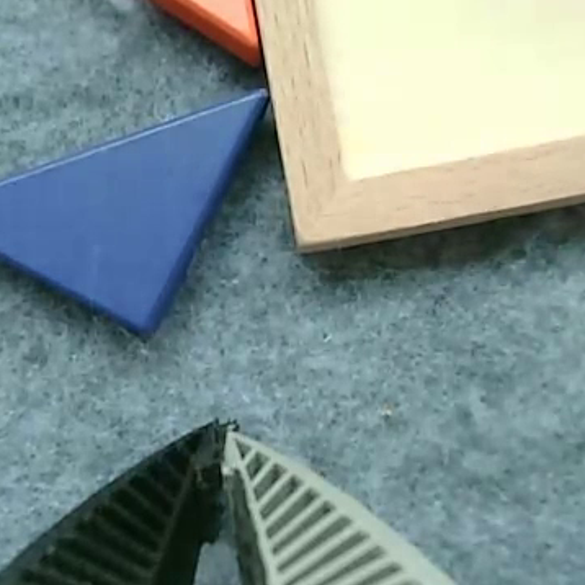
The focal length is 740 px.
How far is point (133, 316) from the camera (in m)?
0.13
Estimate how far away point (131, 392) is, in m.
0.14
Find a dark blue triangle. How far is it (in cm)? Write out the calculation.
Position in the image: (105, 223)
Endpoints: (92, 149), (154, 327)
Size in pixels = sqrt((154 - 92)^2 + (327 - 149)^2) = 188 px
Actual size: about 3.3 cm
Depth = focal length * actual size / size in pixels = 740 * 3.3 / 188 = 13.0 cm
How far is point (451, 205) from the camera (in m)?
0.12
